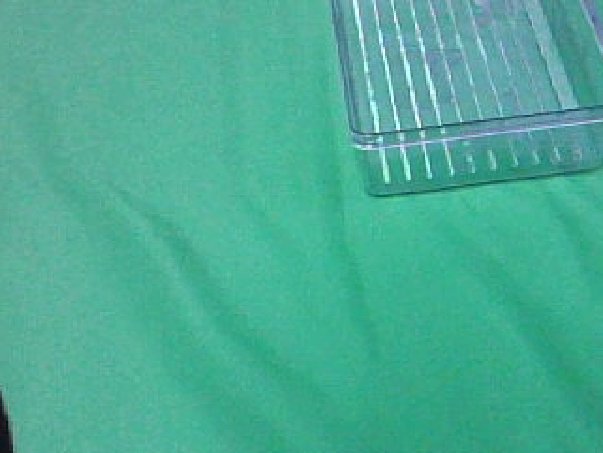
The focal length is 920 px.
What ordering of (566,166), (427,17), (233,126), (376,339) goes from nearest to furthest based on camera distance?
(376,339) → (566,166) → (233,126) → (427,17)

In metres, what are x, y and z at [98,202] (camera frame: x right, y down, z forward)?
(-0.100, -0.012, 0.472)

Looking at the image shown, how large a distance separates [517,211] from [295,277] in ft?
0.37

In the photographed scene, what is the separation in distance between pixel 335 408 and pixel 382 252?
0.268 ft

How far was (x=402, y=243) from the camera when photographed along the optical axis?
43.7 centimetres

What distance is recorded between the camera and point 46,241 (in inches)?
18.12

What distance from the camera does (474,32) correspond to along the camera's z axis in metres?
0.52

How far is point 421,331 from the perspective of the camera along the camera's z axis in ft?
1.33

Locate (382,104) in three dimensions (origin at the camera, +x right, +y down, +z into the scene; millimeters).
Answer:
(43, -66, 494)

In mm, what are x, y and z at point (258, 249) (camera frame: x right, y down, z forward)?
(-20, 11, 444)

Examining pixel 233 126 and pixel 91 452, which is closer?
pixel 91 452

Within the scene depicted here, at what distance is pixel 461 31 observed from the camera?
523 mm

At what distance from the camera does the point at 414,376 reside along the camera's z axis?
15.49 inches

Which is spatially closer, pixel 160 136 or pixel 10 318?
pixel 10 318

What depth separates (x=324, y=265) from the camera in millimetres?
434

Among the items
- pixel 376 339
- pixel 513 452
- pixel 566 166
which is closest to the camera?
pixel 513 452

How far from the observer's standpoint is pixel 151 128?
500 mm

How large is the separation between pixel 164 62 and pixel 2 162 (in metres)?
0.10

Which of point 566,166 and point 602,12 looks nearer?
point 566,166

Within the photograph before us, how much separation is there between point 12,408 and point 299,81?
22.3cm

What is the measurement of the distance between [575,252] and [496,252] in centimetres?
3.7

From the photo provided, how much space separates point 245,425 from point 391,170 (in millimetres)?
139

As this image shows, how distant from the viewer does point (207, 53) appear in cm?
53.3
